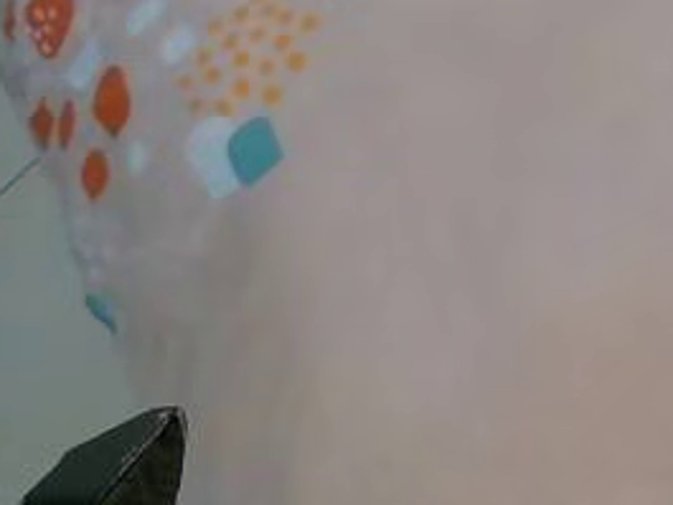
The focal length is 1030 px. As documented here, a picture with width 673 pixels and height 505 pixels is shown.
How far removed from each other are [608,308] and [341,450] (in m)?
0.09

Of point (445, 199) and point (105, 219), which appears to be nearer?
point (445, 199)

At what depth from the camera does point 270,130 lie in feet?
1.27

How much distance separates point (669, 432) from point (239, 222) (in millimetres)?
173

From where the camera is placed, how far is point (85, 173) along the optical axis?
17.80 inches

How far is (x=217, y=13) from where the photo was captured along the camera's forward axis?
1.409ft

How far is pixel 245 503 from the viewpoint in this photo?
0.34m

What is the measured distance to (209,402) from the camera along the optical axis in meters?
0.36

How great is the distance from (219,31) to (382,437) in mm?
193

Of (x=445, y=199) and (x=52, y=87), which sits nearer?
(x=445, y=199)

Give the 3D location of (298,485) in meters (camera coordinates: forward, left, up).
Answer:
(0.326, 0.012, -0.075)

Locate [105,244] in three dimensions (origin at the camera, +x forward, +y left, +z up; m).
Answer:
(0.435, 0.095, 0.003)

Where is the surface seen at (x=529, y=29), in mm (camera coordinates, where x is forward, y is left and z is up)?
(363, -70, 80)

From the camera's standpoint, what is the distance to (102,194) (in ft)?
1.44

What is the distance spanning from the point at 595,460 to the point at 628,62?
0.14 meters

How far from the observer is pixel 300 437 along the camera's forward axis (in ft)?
1.09

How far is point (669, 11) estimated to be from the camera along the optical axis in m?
0.35

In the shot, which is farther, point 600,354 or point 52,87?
point 52,87

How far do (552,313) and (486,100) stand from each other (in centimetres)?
8.7

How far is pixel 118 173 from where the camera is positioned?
43.4 centimetres

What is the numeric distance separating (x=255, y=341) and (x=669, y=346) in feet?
0.46
